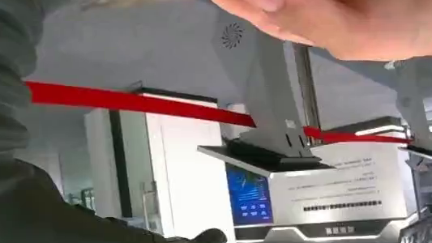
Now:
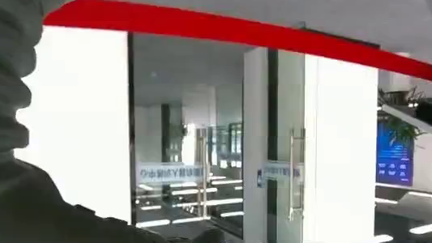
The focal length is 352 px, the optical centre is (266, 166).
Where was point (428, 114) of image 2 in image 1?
[238, 151]
